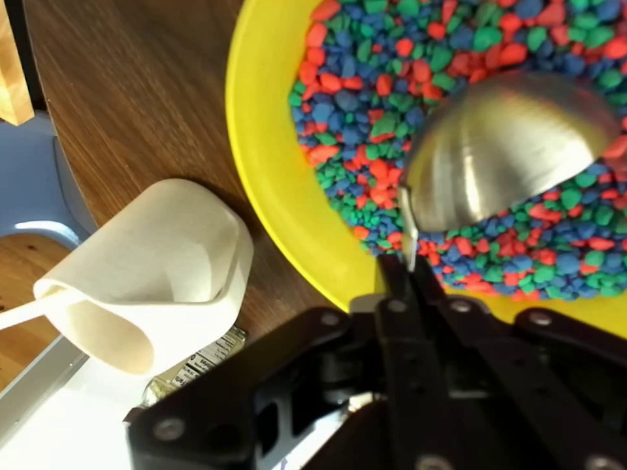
Query: Which lateral direction should the silver ladle be displaced in so that it is horizontally centred in the frame, the camera remaining stationary?
Result: left
Query: Hey, how would you shift the cereal at pixel (351,124) so it ends up where the silver ladle at pixel (507,147) is? Use the camera's left/right, up/down and forward/back.
Result: 37 mm to the right, 19 mm down, 56 mm back
Query: Reply with right or left: which side of the silver ladle is the yellow bowl at pixel (272,170) on in the image?
Result: left
Query: To be at the silver ladle, must the yellow bowl at pixel (272,170) go farther from the camera or closer to it?
Result: closer
Query: Is the width of the silver ladle too great for fingers that open to 50 mm?
Result: no
